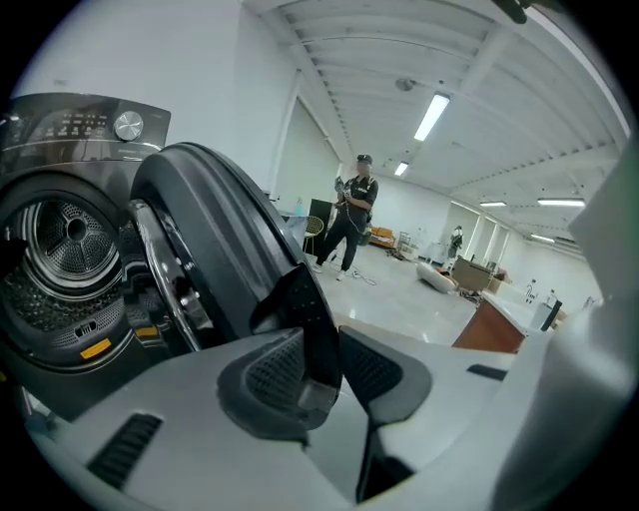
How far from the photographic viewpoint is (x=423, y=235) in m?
4.942

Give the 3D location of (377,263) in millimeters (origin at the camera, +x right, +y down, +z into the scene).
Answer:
(1363, 224, 3361)

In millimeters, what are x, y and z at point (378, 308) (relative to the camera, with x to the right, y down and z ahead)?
(703, 645, 1649)

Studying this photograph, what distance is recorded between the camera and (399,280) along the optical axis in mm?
2649

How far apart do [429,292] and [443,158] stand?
118.38 inches

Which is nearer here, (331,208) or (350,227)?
(350,227)

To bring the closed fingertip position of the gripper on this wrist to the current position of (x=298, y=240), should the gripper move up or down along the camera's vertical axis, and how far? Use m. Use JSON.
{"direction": "up", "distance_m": 0.211}

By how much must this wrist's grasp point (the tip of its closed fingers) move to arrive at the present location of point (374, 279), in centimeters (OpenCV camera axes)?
(93.5, 38.2, 233.4)

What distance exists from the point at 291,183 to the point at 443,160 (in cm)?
351.8

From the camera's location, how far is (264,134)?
1.263 m

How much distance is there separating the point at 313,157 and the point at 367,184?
1.553 metres

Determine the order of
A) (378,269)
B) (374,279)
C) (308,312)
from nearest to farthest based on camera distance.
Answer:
(308,312)
(374,279)
(378,269)

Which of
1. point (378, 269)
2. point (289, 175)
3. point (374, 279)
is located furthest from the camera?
point (378, 269)

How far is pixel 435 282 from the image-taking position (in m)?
2.634

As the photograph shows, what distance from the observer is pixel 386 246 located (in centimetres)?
514.0

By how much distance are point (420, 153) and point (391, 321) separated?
12.234 feet

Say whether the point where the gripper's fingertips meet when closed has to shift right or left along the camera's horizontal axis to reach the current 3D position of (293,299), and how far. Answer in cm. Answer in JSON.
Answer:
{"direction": "left", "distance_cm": 2.6}

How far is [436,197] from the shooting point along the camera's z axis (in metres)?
4.455

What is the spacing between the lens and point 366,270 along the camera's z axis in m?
2.763

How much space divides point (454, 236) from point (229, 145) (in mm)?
6317

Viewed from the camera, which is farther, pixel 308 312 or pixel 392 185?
pixel 392 185

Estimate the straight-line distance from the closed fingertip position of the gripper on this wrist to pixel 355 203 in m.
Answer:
1.826

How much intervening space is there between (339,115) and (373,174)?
308.1 cm

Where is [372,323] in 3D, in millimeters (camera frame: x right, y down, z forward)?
(533, 693, 1370)

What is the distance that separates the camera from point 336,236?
2.045 metres

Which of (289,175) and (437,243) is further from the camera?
(437,243)

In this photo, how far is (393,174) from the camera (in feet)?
15.065
